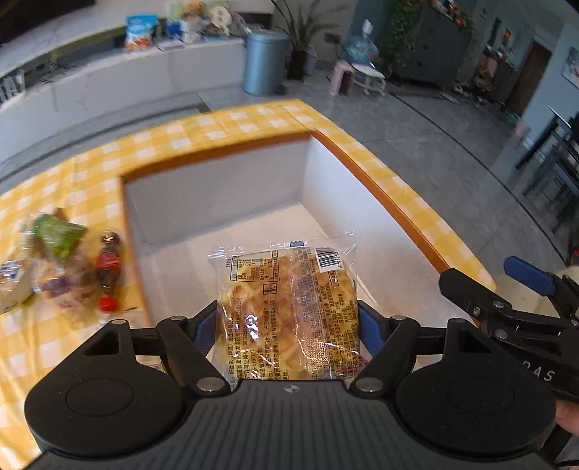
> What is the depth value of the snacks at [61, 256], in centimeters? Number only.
16.3
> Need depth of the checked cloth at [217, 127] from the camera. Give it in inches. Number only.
17.4
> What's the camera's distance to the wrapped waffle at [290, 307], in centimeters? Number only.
12.2
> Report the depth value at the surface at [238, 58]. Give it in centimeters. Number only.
132.2
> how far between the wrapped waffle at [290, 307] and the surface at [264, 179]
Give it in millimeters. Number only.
199
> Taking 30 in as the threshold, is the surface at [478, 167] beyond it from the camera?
yes
